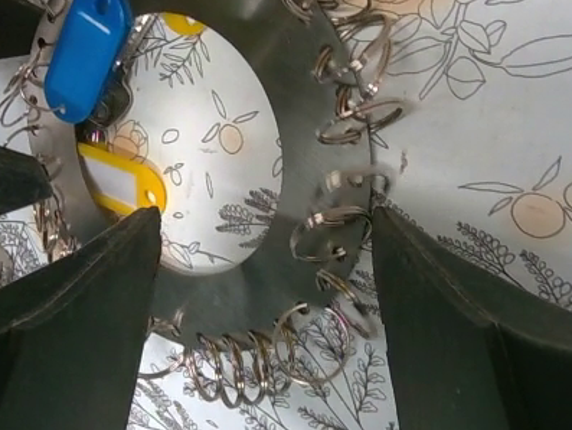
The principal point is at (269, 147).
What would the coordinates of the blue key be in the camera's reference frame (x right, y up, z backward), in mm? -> -55, 40, -182
